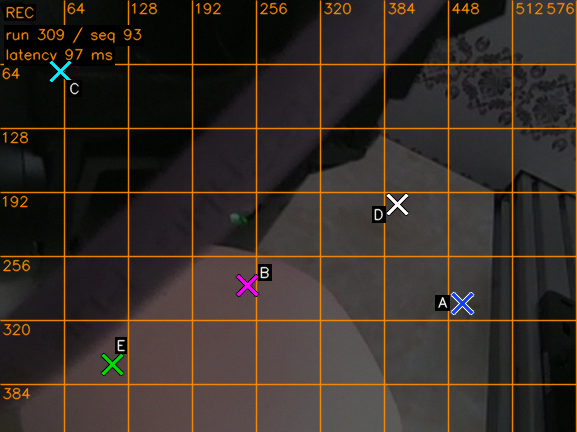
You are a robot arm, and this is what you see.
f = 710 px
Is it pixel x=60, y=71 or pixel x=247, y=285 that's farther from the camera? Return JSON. {"value": "pixel x=60, y=71"}
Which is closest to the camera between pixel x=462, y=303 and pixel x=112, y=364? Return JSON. {"value": "pixel x=112, y=364"}
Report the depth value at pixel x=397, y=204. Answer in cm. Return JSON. {"value_cm": 61.9}
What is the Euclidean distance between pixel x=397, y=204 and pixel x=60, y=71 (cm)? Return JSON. {"value_cm": 50.4}
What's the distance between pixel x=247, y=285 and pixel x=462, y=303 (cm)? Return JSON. {"value_cm": 47.6}
